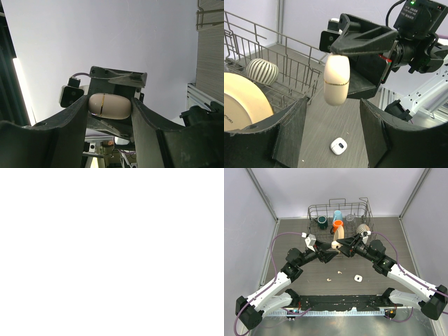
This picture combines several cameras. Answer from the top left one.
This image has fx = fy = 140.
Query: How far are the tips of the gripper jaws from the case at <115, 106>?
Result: 2.0 cm
